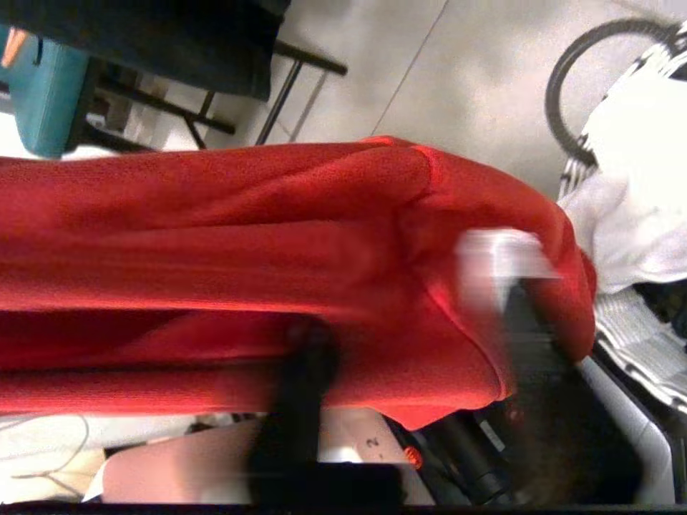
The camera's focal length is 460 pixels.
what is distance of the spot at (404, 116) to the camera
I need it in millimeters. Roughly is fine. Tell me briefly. About 1019 millimetres from the camera.
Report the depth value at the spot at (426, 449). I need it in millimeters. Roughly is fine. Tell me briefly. Around 445 millimetres.
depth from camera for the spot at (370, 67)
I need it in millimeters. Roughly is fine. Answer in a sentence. The depth is 1119 millimetres.
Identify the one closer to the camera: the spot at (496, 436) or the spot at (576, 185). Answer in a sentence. The spot at (576, 185) is nearer the lens.
